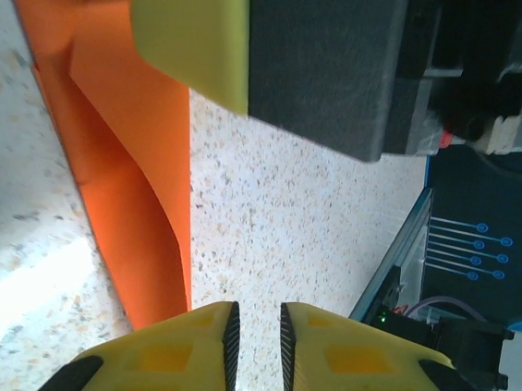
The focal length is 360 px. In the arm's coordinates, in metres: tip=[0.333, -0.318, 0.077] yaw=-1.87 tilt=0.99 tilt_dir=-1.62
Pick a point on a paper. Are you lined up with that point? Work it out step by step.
Paper: pixel (135, 197)
Going straight down, the gripper lands at: (114, 257)
Gap right in the image: about 0.011 m
Gap up in the image: about 0.020 m
Image right, in the arm's axes = (cos(yaw), sin(yaw)) = (cos(-1.87), sin(-1.87)) = (-0.295, -0.956)
Image up, in the arm's axes = (-sin(yaw), cos(yaw)) = (0.956, -0.295)
Move = gap right * image right + gap up * image up = 0.011 * (-0.295, -0.956) + 0.020 * (0.956, -0.295) = (0.016, -0.016) m
Target = tip + move = (0.333, -0.318) + (0.016, -0.016) = (0.349, -0.334) m
Length of the move = sqrt(0.016^2 + (-0.016)^2) = 0.023 m
Lined up (within 0.02 m)? 0.023 >= 0.02, so no
